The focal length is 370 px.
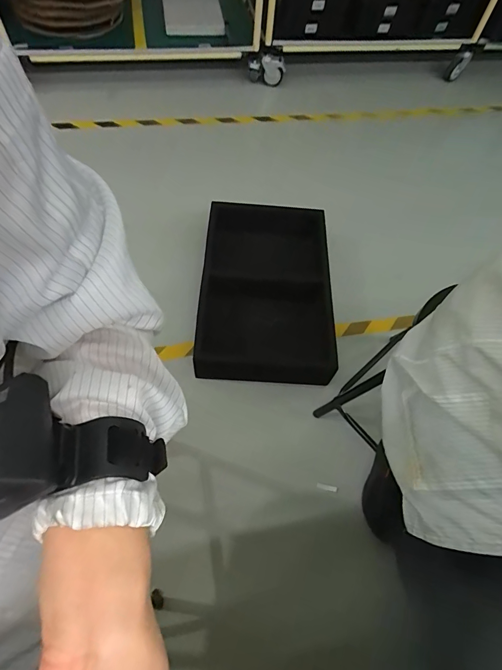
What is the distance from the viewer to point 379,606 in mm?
765

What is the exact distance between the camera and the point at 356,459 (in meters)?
0.939

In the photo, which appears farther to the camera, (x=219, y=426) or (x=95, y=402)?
(x=219, y=426)

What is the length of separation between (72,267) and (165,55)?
1.633 metres

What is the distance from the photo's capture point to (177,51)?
145.1cm

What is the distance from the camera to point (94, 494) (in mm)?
196

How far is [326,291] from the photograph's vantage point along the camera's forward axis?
1.078 m

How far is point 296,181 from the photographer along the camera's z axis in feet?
5.307

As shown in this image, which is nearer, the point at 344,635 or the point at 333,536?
the point at 344,635

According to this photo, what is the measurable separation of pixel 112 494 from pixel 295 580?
790mm

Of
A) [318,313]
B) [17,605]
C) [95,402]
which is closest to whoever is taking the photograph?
[95,402]

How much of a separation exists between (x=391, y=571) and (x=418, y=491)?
17.20 inches

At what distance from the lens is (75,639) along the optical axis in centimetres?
16.6

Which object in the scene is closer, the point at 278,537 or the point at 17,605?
the point at 17,605

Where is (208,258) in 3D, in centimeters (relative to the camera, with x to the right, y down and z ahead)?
(-13.1, -23.2, 114.1)

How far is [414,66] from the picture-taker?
6.002 ft

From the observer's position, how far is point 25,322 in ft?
0.693

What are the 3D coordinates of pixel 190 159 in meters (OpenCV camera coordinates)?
(-0.273, -0.793, 1.692)

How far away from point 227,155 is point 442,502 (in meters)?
1.535

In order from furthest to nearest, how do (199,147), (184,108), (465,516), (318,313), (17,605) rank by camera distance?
(199,147)
(184,108)
(318,313)
(465,516)
(17,605)

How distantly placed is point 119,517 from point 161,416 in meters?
0.071

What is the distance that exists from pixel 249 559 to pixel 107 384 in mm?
775

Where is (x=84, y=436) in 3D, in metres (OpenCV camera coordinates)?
(-0.097, 0.060, 0.218)
